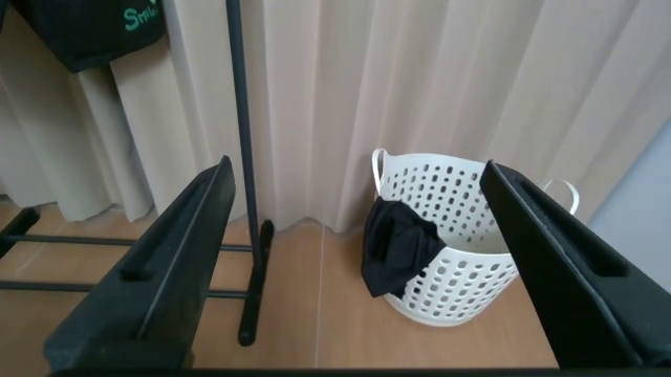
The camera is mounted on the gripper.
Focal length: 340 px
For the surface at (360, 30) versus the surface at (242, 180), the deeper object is the surface at (242, 180).
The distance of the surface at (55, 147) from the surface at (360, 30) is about 0.869 meters.
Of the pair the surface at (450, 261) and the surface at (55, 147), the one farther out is the surface at (55, 147).
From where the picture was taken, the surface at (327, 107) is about 0.887 meters away.
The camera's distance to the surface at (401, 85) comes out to 0.836 meters.
